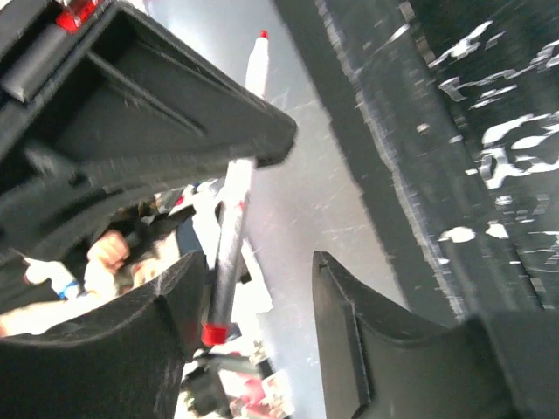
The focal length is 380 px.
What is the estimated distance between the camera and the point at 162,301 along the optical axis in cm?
9.1

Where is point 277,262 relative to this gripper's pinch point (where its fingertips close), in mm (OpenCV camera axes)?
(6, 60, 415)

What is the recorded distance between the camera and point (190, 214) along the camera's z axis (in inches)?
34.87

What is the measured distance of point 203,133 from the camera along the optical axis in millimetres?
145

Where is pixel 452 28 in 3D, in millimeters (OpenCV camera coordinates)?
(120, -126, 263)

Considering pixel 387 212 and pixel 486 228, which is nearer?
pixel 486 228

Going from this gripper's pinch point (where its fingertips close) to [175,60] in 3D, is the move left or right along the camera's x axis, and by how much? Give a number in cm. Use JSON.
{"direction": "left", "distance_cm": 3.2}

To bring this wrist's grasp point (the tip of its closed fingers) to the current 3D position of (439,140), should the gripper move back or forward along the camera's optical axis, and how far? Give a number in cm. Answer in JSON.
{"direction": "forward", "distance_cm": 14.5}

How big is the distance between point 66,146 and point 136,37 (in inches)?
1.99

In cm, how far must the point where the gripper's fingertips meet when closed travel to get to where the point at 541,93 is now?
20.6

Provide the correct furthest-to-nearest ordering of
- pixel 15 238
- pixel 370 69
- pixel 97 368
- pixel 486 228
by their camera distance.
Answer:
pixel 370 69, pixel 486 228, pixel 15 238, pixel 97 368

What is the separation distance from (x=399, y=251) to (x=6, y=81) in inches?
12.57

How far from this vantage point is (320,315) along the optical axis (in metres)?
0.12

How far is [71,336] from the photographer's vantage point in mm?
65

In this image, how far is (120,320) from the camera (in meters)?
0.08

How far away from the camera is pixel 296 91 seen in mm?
423

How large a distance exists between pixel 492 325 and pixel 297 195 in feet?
1.44

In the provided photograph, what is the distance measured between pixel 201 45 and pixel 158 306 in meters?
0.58

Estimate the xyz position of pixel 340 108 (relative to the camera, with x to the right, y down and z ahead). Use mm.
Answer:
(60, -99, 373)

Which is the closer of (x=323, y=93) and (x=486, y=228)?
(x=486, y=228)

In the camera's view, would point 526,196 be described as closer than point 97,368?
No

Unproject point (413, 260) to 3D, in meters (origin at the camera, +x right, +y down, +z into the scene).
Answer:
(0.122, 0.047, 0.345)

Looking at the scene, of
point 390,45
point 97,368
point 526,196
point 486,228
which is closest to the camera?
point 97,368

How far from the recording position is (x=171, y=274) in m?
0.11

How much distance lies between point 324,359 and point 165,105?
0.11 metres

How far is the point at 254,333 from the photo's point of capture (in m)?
0.72

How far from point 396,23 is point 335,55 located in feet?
0.24
